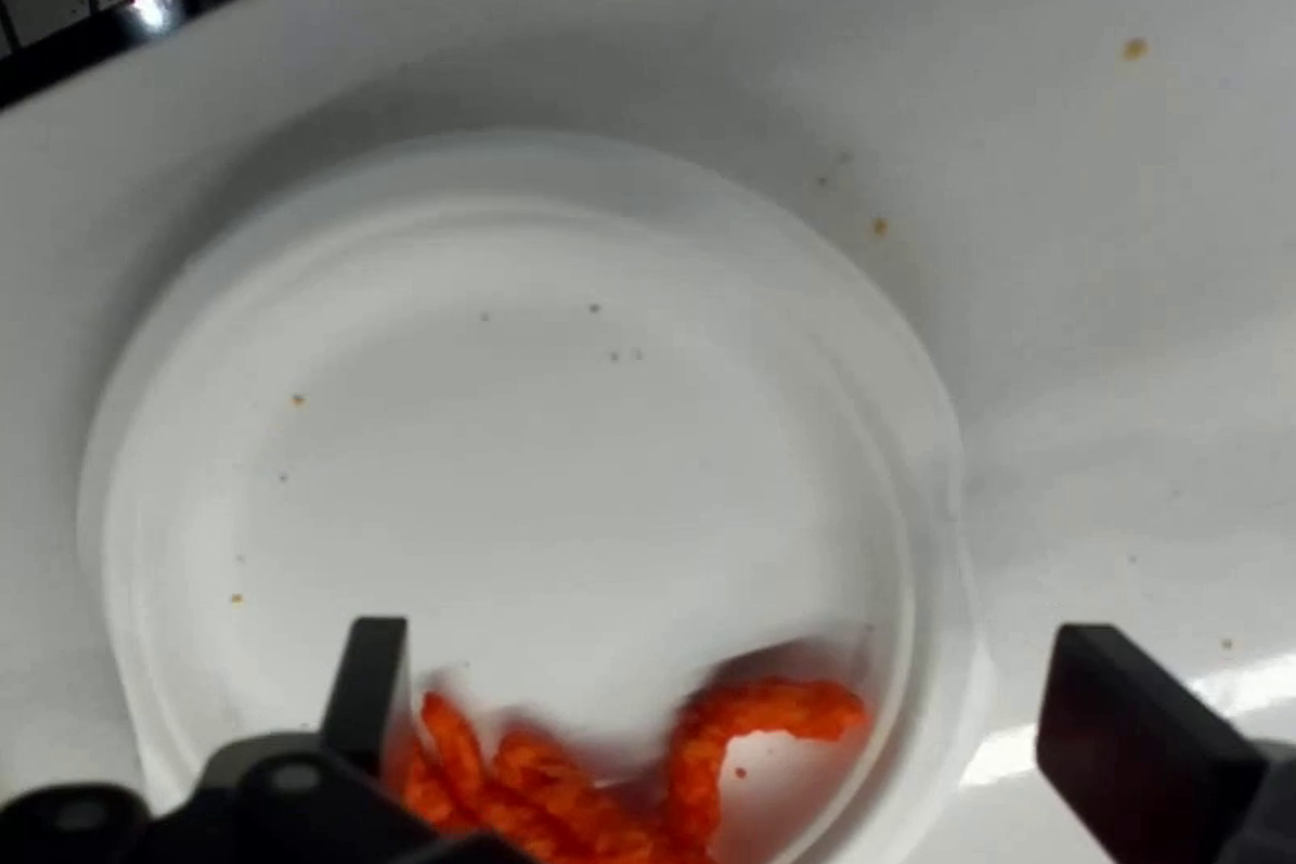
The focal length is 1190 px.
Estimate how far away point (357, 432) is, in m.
0.20
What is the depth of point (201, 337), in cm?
19.4
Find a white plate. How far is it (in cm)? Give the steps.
Position in the image: (524, 406)
Opposite edges: (94, 427), (964, 572)
Size in pixels = √((964 - 94)² + (572 - 427)²) = 882 px
True size ≈ 14.8 cm
Depth = focal length × true size / size in pixels = 1190 × 14.8 / 882 = 20.0 cm
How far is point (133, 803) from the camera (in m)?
0.11
